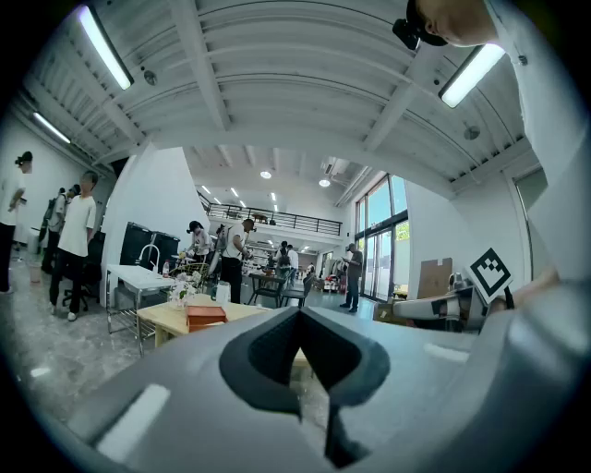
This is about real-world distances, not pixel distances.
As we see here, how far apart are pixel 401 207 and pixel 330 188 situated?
12.929 ft

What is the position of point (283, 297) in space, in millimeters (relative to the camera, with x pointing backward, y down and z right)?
(-2122, 919, -213)

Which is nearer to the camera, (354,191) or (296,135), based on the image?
(296,135)

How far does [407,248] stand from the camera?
10.169 feet

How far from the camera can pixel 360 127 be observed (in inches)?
52.26

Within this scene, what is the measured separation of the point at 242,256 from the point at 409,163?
2.873 meters

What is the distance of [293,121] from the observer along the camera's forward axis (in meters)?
1.421

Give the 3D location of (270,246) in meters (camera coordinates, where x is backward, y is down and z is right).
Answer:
(-6.525, 0.328, -1.246)

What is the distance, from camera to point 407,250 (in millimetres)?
3094

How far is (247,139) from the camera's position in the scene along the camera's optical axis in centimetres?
147.7

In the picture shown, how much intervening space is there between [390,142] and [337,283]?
4956 mm

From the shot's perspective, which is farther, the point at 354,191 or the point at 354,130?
the point at 354,191

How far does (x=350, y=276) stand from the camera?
313.0 cm

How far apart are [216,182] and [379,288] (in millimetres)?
8981

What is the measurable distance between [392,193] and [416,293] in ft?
10.069

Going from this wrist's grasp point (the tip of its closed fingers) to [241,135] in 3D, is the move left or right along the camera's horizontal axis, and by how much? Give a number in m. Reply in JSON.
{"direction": "left", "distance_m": 0.700}

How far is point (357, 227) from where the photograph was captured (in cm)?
600.0

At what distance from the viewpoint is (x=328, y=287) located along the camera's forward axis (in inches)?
204.17

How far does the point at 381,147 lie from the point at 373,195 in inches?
156.74

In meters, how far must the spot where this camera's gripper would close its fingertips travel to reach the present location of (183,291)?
1.027

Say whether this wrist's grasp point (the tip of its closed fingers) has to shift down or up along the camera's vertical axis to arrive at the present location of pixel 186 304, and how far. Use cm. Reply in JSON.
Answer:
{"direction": "down", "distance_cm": 38.2}

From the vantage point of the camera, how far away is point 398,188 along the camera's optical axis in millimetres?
3593

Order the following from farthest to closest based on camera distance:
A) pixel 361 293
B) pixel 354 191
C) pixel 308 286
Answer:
pixel 354 191 → pixel 361 293 → pixel 308 286

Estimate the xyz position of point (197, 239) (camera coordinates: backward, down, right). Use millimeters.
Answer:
(-2481, 8, -2004)

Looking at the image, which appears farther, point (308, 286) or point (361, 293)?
point (361, 293)

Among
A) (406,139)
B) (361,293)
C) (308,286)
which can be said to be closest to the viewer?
(406,139)

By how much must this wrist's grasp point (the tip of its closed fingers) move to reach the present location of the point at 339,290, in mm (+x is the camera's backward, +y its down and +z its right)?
(-5196, 2010, 1715)
